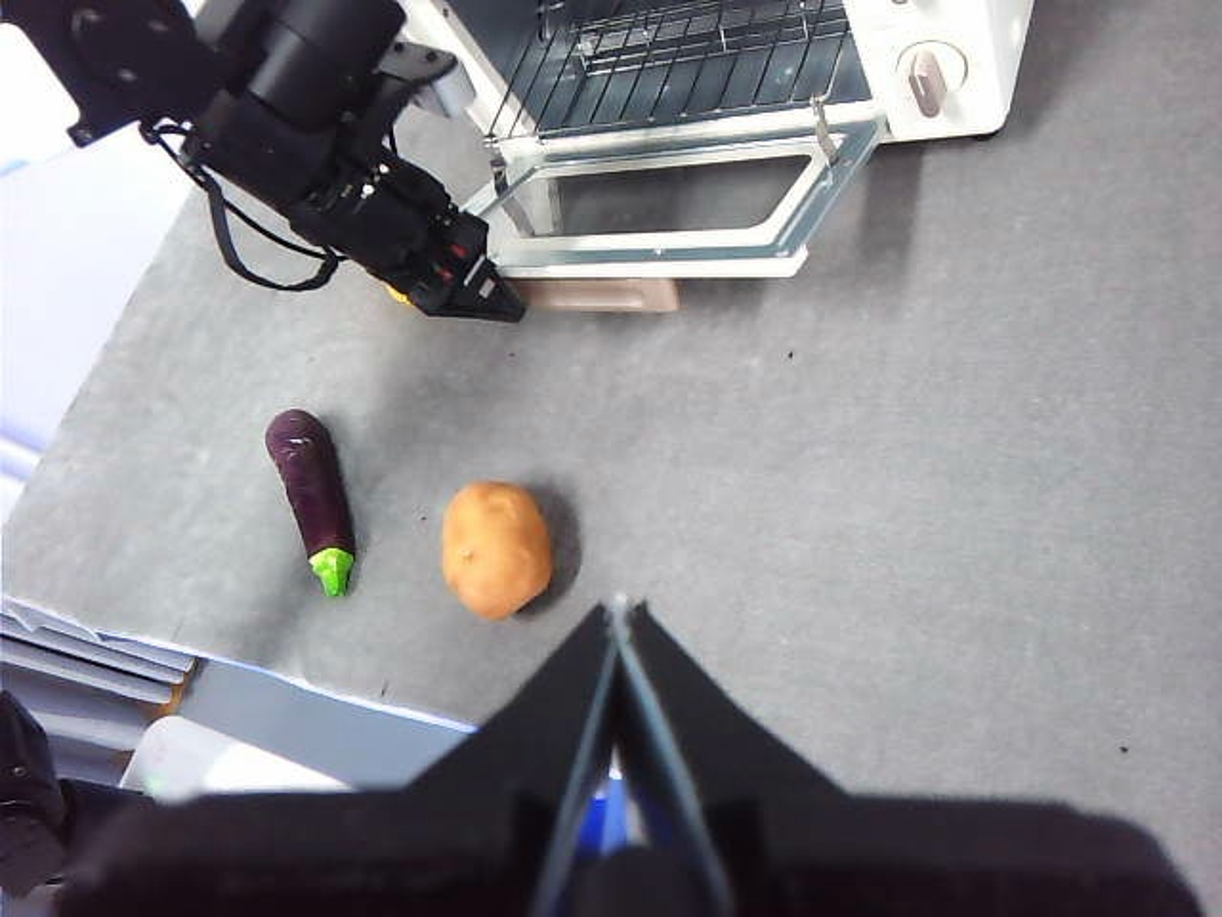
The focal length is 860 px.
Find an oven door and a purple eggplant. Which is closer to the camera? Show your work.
Oven door: pixel (841, 180), depth ≈ 49.5 cm
Purple eggplant: pixel (312, 503), depth ≈ 61.5 cm
Compare the depths: 49.5 < 61.5
Closer to the camera: oven door
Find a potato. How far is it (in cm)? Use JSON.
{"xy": [499, 549], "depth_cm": 49.3}
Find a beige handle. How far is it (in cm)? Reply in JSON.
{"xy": [594, 293], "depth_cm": 56.7}
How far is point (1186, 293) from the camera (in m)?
0.43
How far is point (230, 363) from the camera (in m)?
0.80
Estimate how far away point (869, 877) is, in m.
0.05
